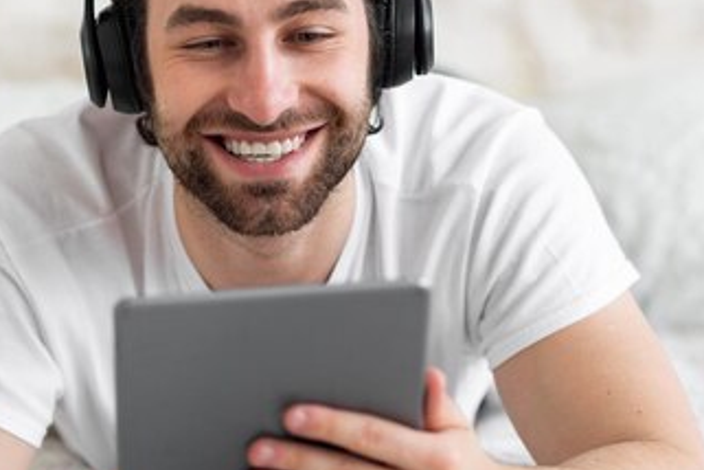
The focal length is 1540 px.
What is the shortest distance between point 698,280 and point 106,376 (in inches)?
33.4

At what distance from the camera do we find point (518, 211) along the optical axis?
4.24ft

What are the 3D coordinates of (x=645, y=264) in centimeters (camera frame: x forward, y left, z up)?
(189, -35, -4)

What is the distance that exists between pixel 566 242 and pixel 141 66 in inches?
14.8

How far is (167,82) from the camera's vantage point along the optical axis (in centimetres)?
121

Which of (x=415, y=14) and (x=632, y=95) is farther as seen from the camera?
(x=632, y=95)

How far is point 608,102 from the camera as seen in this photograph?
2.06m

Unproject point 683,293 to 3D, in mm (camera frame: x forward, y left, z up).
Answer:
(1874, -395, -69)

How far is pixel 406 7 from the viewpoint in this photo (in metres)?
1.23

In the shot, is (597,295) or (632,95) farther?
(632,95)

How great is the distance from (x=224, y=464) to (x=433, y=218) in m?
0.45

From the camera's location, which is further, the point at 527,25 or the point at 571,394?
the point at 527,25

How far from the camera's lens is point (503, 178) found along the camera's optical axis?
4.30 ft

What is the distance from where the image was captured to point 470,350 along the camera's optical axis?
1366 mm

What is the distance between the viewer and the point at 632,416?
46.7 inches

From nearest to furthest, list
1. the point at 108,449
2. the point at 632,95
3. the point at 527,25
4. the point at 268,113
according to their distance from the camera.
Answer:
the point at 268,113 → the point at 108,449 → the point at 632,95 → the point at 527,25

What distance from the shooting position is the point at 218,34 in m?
1.18

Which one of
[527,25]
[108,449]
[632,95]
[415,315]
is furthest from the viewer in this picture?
[527,25]

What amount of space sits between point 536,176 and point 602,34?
1249 millimetres

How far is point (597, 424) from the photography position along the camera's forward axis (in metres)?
1.19

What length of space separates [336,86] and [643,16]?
141 centimetres

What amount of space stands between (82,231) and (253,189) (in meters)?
0.17

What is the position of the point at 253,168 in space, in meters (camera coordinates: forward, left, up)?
(1.21, 0.08, 0.05)
